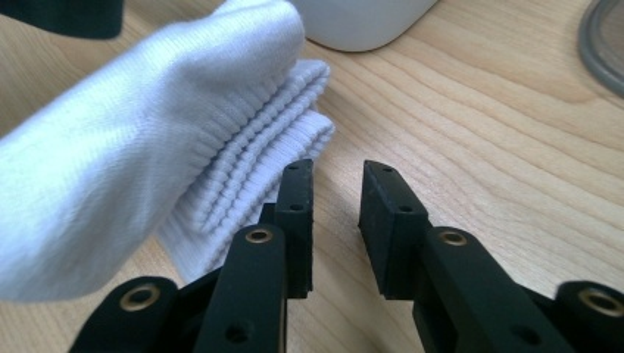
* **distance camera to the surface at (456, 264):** 60 mm
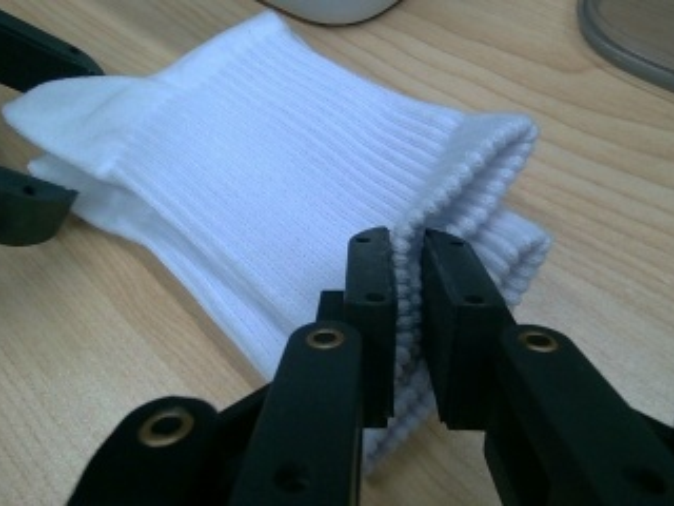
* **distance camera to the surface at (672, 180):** 135 mm
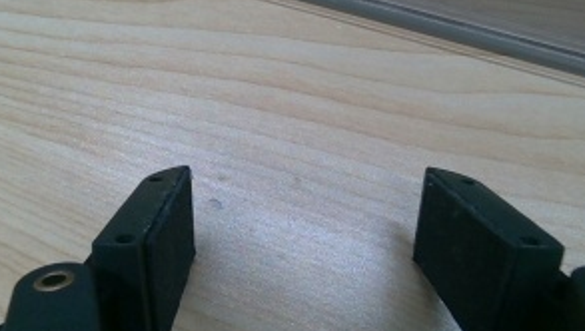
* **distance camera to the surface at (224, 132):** 128 mm
